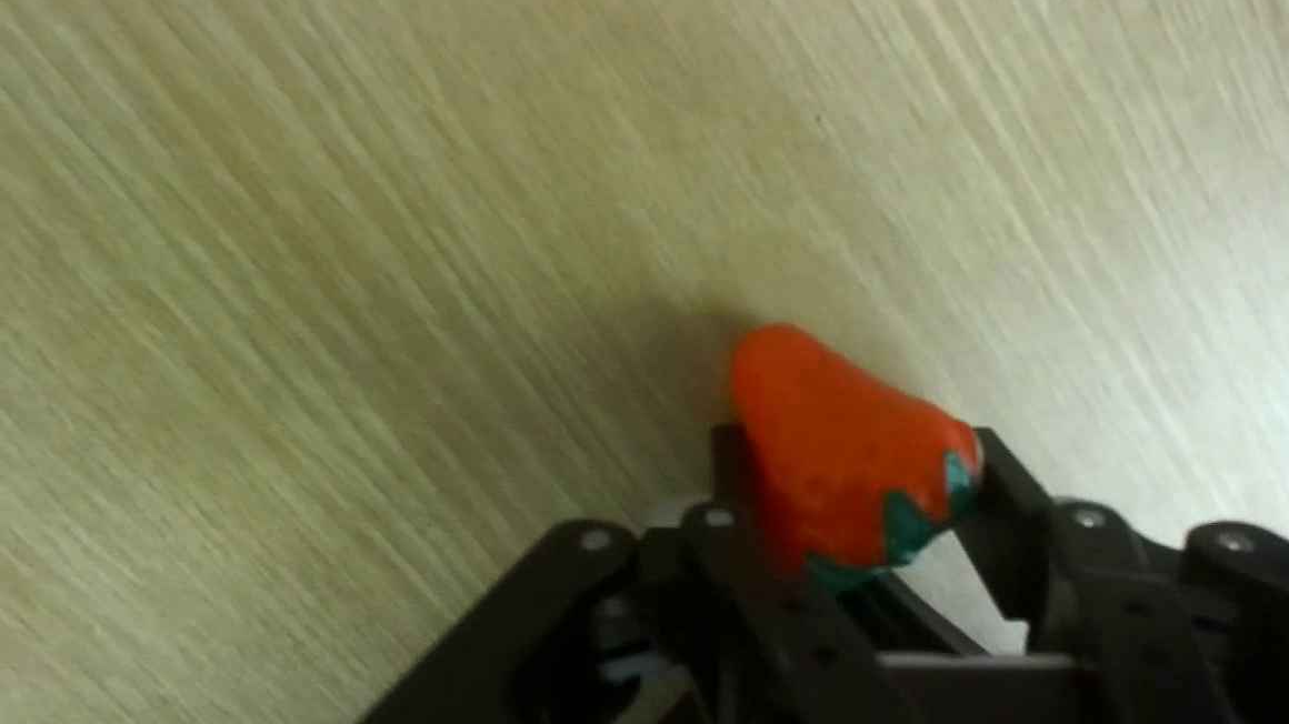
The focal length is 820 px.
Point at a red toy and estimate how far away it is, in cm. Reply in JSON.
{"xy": [851, 439], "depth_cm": 13.9}
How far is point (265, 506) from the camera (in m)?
0.154
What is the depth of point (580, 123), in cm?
15.1
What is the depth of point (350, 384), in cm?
15.2
